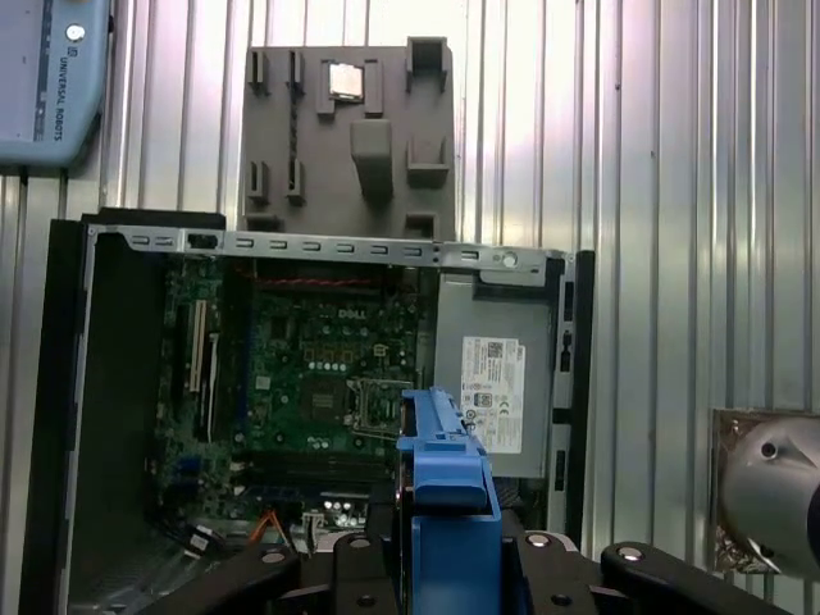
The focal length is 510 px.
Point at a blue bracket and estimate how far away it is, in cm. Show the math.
Position in the image: (456, 518)
Edge pixels: (414, 506), (496, 498)
Span in the image = sqrt((496 - 414)**2 + (506 - 498)**2) = 82 px
True span ~ 2.1 cm
Distance = focal length * true span / span in the image = 510 * 2.1 / 82 = 13.1 cm
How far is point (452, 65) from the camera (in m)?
0.52
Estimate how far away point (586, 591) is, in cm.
9.6
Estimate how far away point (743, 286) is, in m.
0.52
